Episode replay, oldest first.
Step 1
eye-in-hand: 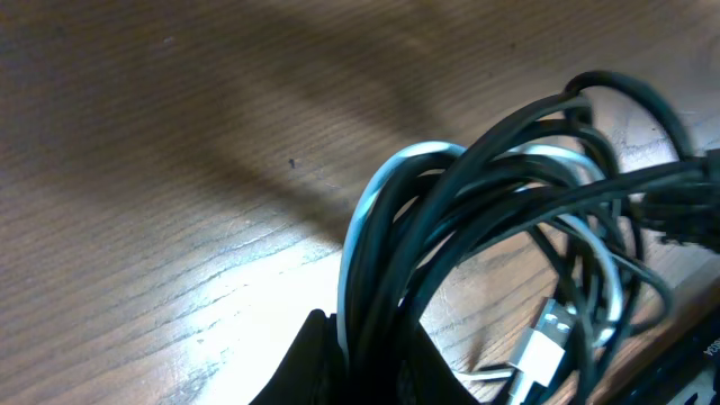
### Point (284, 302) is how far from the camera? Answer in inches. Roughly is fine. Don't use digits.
seven inches

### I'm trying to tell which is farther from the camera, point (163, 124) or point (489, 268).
point (489, 268)

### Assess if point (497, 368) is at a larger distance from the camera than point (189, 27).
yes

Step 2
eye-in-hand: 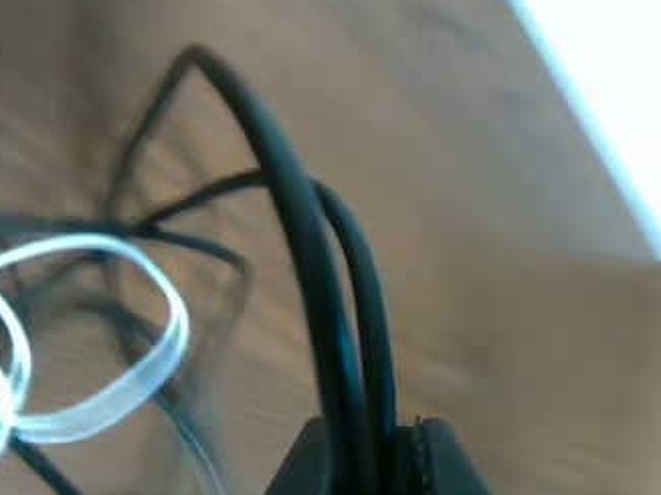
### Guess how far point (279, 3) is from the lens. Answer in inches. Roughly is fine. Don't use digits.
thirteen inches

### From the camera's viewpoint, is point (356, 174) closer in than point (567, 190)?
yes

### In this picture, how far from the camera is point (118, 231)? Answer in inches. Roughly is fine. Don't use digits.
eleven inches

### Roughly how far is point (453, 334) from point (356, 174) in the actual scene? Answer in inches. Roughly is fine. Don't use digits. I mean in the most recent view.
six inches

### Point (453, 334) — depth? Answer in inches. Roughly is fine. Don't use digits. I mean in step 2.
eighteen inches

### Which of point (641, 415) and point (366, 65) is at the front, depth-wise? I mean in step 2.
point (366, 65)

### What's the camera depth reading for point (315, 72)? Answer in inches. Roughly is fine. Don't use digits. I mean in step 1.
seven inches

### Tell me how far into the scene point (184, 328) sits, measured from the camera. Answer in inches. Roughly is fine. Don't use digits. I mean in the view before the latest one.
seven inches

